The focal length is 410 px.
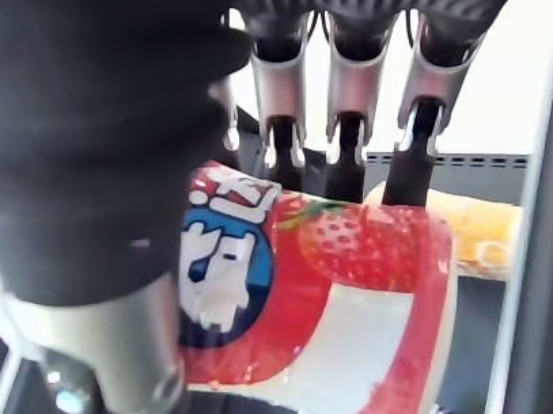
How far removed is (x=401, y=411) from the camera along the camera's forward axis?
8.8 centimetres

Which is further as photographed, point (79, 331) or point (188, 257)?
point (188, 257)

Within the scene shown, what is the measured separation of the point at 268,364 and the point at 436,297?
0.133 ft

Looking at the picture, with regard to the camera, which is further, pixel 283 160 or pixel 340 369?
pixel 283 160

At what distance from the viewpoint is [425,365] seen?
88mm

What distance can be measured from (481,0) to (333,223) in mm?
55

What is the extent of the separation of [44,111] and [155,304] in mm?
37

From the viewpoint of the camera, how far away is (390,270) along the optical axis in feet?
0.31

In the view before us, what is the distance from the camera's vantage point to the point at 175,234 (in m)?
0.07

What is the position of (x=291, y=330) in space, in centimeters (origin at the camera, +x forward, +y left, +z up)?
(9.1, -0.3, -2.8)

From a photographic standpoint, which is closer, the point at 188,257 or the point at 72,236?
the point at 72,236

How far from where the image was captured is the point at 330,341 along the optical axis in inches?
3.54

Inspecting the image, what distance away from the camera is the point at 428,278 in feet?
0.30

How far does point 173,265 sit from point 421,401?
6.2cm

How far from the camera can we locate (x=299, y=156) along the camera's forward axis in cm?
15.3

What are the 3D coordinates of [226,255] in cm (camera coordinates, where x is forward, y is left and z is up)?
(9.5, 1.2, -1.1)

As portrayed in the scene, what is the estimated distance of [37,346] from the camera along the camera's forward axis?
0.07 metres

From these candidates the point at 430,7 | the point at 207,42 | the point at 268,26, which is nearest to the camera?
the point at 207,42

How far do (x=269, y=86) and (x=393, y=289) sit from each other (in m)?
0.08

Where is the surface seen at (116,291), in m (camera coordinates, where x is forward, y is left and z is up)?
(0.065, 0.025, -0.013)

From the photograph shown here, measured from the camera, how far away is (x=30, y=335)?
0.220ft

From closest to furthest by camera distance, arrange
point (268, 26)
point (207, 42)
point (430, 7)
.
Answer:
1. point (207, 42)
2. point (430, 7)
3. point (268, 26)
